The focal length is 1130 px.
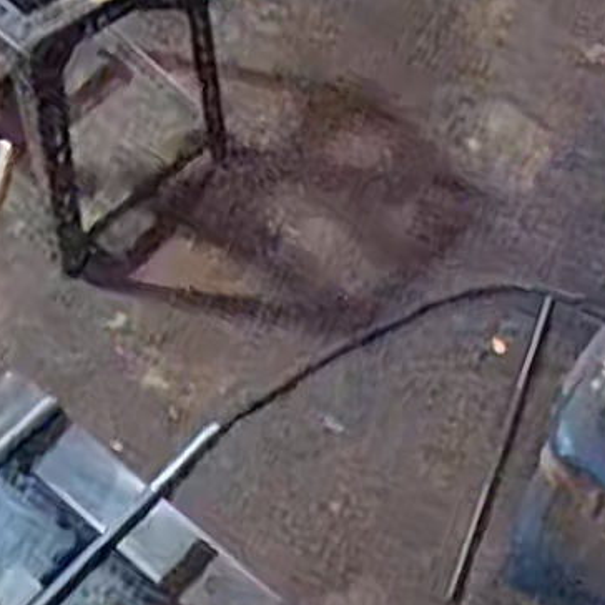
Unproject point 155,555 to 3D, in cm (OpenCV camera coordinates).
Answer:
(-8.6, 14.7, 66.9)

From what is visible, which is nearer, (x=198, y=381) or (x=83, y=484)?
(x=83, y=484)

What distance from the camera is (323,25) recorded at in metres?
2.157

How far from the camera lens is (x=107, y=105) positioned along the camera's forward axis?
5.790 ft

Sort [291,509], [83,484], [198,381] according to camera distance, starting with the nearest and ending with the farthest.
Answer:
[83,484] < [291,509] < [198,381]

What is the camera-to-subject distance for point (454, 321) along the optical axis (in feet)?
4.990

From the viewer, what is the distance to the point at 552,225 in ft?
5.461

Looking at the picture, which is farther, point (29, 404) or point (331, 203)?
point (331, 203)

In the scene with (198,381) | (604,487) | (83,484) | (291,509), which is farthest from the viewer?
(198,381)

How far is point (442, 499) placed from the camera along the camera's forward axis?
1.411m

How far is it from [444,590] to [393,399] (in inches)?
9.60

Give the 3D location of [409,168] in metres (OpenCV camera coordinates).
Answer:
(0.161, -0.201, 1.680)

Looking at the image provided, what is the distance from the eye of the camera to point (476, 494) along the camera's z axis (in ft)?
4.636

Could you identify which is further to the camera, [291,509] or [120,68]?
[120,68]

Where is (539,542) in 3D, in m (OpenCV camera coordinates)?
(0.242, 0.244, 1.173)

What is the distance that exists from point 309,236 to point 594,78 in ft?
2.014

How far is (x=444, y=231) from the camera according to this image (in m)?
1.697

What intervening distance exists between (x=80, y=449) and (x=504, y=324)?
0.924 m

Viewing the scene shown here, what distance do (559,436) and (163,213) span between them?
0.756 meters

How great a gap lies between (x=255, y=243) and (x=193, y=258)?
9.6 cm

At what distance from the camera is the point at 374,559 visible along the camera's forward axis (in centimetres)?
139.1

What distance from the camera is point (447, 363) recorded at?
1.504m

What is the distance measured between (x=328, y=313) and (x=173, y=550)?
0.973 metres
